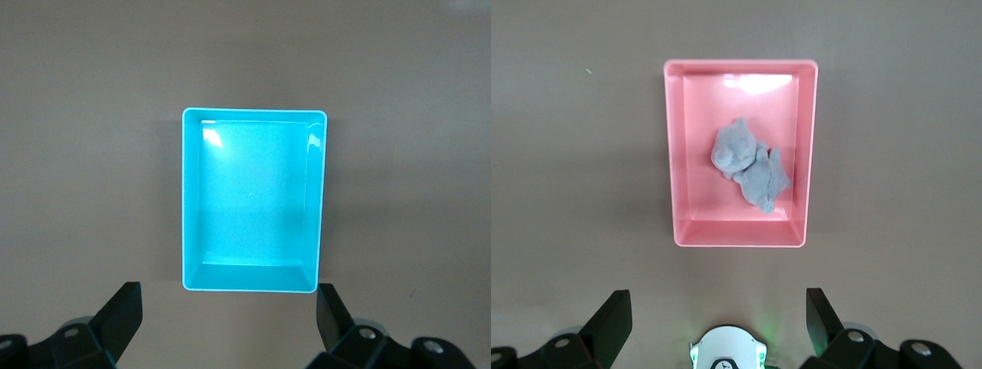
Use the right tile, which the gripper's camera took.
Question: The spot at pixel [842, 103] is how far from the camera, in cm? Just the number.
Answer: 57

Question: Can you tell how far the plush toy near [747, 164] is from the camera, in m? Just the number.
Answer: 0.55

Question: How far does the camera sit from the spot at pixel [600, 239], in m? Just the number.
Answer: 0.66

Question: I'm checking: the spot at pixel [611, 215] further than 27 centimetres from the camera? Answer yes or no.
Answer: Yes

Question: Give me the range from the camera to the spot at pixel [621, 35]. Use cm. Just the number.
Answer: 54

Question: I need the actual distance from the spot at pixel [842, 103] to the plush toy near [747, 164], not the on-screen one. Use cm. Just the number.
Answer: 22

